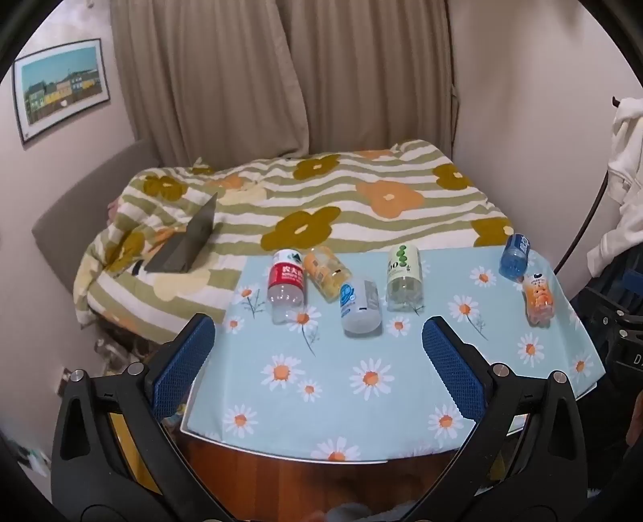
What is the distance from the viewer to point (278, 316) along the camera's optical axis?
42.2cm

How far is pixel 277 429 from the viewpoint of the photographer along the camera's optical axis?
0.881 ft

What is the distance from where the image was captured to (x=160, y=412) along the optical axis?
0.176 ft

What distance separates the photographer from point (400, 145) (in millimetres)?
1489

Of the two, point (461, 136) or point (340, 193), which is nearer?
point (340, 193)

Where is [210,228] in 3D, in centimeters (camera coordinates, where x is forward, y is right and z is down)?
(98.7, -46.8, -7.9)

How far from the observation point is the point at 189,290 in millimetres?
756

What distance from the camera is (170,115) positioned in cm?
129.0

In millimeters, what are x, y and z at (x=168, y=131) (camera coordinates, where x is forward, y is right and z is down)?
(1359, -1054, -803)

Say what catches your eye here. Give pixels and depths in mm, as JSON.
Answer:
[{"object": "red-label bottle", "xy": [285, 286], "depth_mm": 401}, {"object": "blue label", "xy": [347, 293], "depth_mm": 379}, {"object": "green-dot bottle", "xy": [404, 282], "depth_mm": 381}]

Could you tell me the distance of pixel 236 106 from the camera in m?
1.327

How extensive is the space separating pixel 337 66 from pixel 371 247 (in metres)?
1.170

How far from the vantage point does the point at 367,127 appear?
148.3cm

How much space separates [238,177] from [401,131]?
1.125 meters

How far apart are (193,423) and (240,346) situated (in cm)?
16.0

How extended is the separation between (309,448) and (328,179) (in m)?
1.081

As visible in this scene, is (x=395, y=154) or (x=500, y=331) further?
(x=395, y=154)

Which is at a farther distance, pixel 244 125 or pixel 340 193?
pixel 244 125
